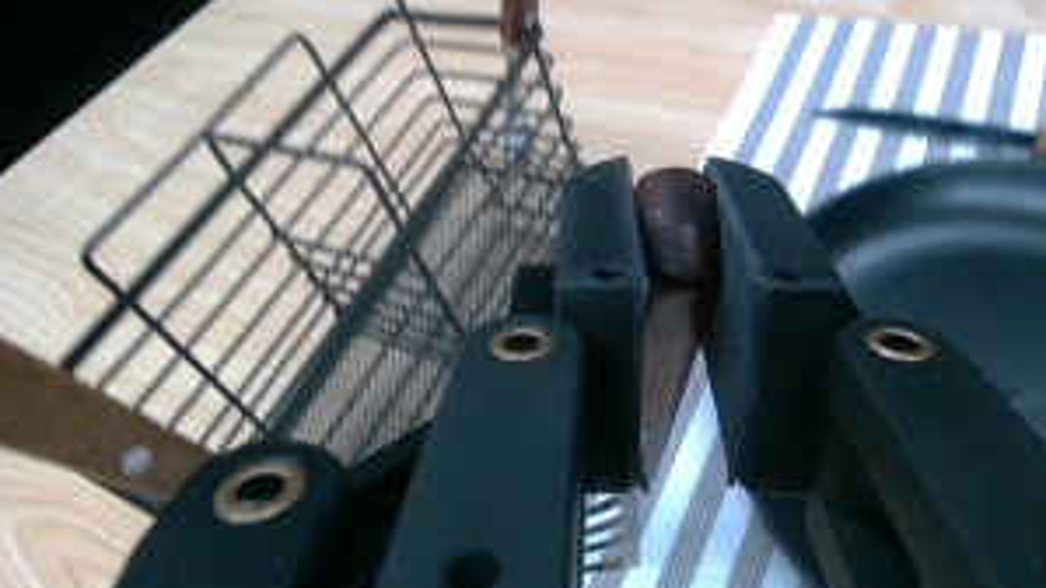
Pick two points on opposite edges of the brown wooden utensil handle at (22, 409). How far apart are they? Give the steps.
True size: about 1.5 cm
Endpoints: (10, 445), (40, 362)
Size in pixels = sqrt((40 - 10)^2 + (445 - 362)^2) = 88 px
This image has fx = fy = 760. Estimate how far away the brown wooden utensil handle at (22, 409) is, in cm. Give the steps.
Distance = focal length * true size / size in pixels = 760 * 1.5 / 88 = 13.0 cm
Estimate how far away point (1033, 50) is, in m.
0.403
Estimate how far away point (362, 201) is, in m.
0.448
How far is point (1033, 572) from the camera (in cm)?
4.6
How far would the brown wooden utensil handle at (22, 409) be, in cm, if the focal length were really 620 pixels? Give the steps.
Distance = focal length * true size / size in pixels = 620 * 1.5 / 88 = 10.6 cm
